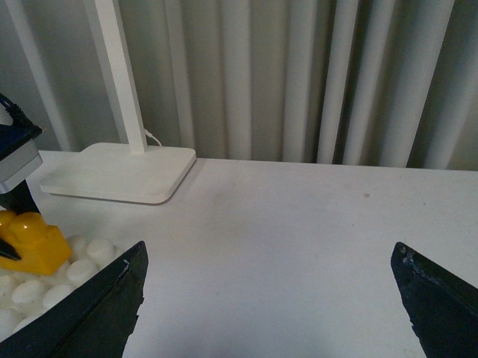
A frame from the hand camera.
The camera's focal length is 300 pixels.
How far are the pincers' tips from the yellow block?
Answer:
About 233 millimetres
